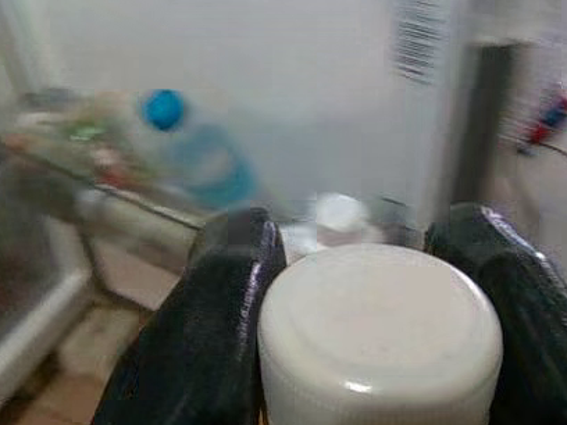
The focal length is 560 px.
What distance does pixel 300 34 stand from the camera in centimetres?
43.3

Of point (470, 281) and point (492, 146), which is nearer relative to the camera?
point (470, 281)

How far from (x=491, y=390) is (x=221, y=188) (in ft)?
1.526

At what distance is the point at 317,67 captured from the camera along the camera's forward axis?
1.450 feet

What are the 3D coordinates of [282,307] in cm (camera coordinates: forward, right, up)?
(6.6, 0.0, -1.1)

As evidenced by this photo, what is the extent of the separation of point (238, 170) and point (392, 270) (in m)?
0.466

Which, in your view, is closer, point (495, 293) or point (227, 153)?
point (495, 293)

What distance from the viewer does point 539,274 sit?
69 mm

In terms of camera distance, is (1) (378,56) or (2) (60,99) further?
(2) (60,99)

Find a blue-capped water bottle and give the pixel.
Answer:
(188, 152)

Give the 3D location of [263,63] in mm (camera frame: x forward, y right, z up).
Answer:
(469, -17, 125)

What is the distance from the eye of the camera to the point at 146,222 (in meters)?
0.529

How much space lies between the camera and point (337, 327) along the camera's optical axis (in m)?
0.063

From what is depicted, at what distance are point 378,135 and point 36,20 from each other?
39.8cm

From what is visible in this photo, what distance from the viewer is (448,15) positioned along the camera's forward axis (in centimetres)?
35.3

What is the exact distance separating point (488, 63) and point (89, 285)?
2.569 feet

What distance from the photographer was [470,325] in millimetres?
63

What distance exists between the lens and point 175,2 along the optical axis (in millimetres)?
484
